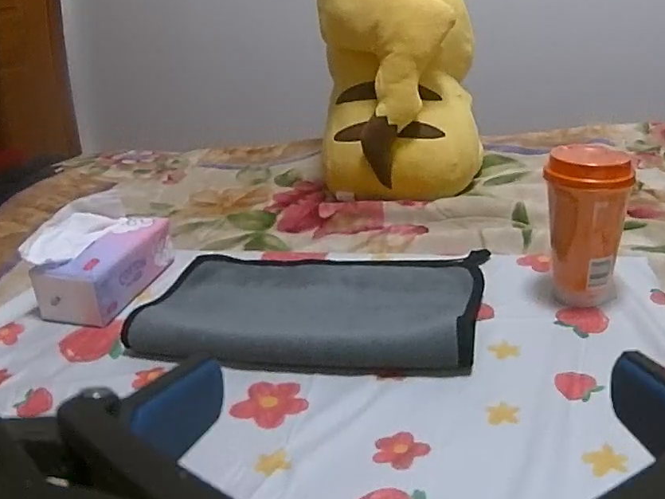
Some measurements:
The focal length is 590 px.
**Question:** Judging by the image, how wide do you think the orange cup is?
(A) 2.5 inches
(B) 8.0 inches
(C) 4.5 inches
**Answer:** A

**Question:** how big is the orange cup lengthwise
(A) 5.7 inches
(B) 10.2 inches
(C) 1.8 inches
(D) 3.2 inches
**Answer:** A

**Question:** whats closer to the camera the tissue box or the yellow Pikachu plush
(A) the tissue box
(B) the yellow Pikachu plush
**Answer:** A

